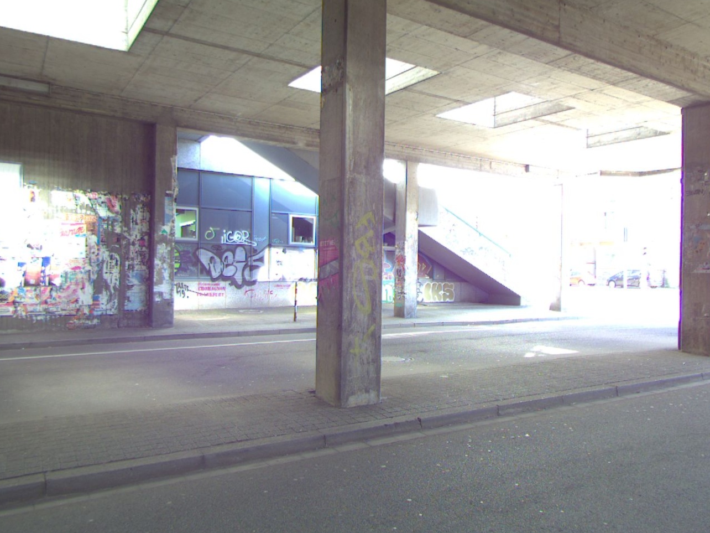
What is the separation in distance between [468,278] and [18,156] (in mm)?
16175

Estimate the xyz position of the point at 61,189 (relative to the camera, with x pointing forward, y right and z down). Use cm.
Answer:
(1126, -616, -156)

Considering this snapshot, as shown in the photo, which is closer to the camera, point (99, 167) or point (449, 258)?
point (99, 167)

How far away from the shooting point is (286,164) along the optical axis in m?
15.8

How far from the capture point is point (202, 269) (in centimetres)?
1641

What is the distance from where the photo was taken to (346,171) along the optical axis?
17.2 feet

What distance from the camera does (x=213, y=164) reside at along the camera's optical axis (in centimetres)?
1644

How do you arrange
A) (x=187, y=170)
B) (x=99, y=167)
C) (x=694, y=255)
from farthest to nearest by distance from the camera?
1. (x=187, y=170)
2. (x=99, y=167)
3. (x=694, y=255)

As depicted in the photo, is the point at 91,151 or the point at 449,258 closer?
the point at 91,151

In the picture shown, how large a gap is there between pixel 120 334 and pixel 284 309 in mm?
6101

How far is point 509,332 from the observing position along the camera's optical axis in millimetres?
12261

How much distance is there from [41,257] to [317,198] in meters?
8.33

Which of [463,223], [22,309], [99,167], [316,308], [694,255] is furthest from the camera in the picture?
[463,223]

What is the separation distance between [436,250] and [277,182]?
21.1 feet

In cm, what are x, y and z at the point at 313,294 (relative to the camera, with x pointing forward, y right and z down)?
(551, -42, 27)

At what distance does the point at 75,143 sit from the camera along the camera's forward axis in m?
11.4

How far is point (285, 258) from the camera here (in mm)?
17904

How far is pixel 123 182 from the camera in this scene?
11.9 m

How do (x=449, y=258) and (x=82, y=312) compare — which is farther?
(x=449, y=258)

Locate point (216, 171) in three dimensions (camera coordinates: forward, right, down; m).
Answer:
(16.60, -4.26, -2.80)

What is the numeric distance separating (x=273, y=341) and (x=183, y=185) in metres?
7.52

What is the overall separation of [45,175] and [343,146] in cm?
863

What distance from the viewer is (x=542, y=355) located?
28.4 feet
